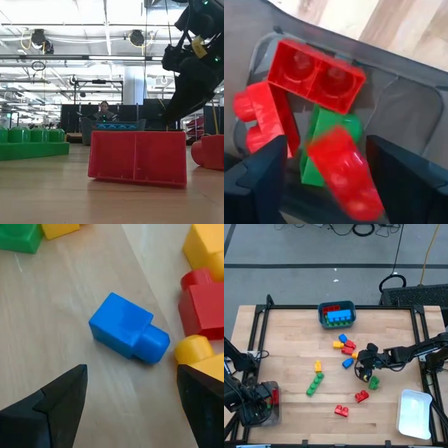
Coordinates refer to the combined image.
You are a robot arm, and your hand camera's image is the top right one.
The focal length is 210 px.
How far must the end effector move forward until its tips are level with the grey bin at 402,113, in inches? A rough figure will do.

3 in

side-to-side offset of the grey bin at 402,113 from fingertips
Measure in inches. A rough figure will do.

right: 3 in

